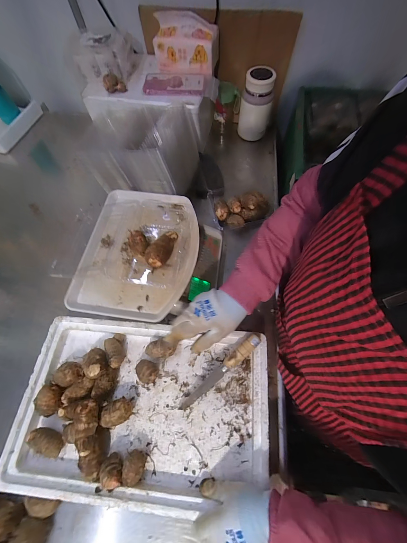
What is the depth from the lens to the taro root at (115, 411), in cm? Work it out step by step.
Edges: (99, 421), (134, 403)
Real span across the view ≈ 7.6 cm
Span in pixels = √((134 - 99)² + (421 - 403)²) = 39 px
Focal length ≈ 230 px
Depth = focal length · real span / span in pixels = 230 · 7.6 / 39 = 44.8 cm
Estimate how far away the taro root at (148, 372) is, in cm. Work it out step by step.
Edges: (146, 359), (146, 385)
Real span across the view ≈ 5.2 cm
Span in pixels = 385 - 359 = 26 px
Depth = focal length · real span / span in pixels = 230 · 5.2 / 26 = 46.0 cm
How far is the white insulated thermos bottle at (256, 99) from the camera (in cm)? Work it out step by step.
Edges: (261, 65), (251, 141)
Real span across the view ≈ 24.2 cm
Span in pixels = √((261 - 251)² + (141 - 65)²) = 77 px
Depth = focal length · real span / span in pixels = 230 · 24.2 / 77 = 72.3 cm
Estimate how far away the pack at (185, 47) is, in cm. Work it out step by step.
Edges: (152, 43), (218, 43)
Real span across the view ≈ 17.4 cm
Span in pixels = 218 - 152 = 66 px
Depth = focal length · real span / span in pixels = 230 · 17.4 / 66 = 60.6 cm
